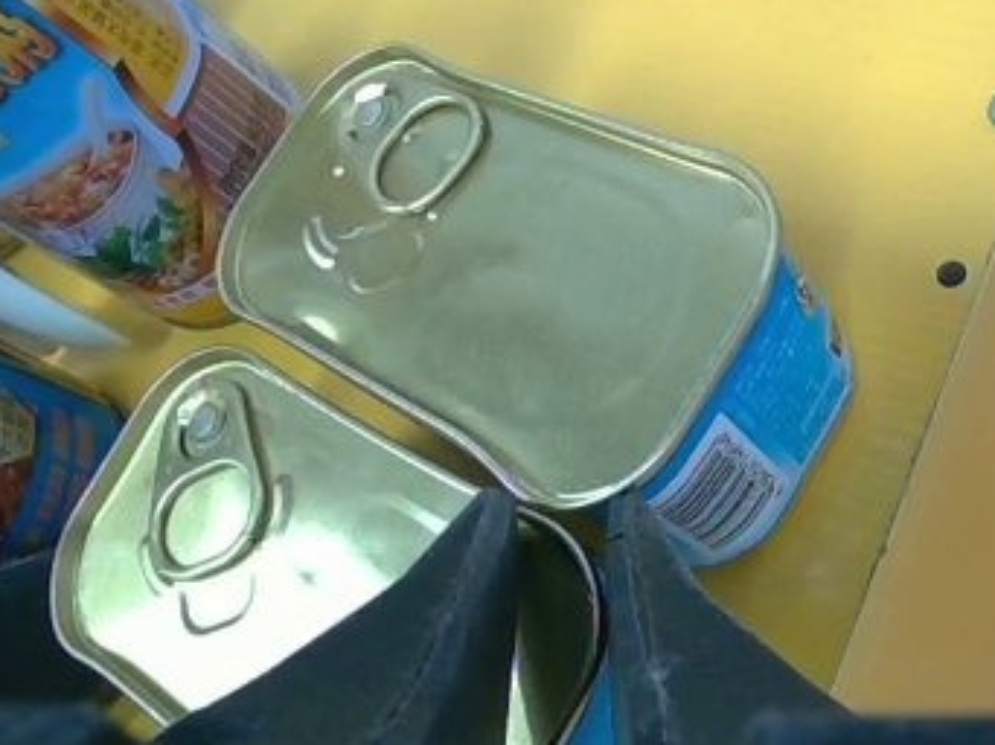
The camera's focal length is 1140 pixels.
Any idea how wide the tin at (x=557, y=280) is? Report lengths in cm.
5.3cm
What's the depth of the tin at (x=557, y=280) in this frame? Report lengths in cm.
16.6cm
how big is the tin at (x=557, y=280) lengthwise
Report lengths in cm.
10.8cm
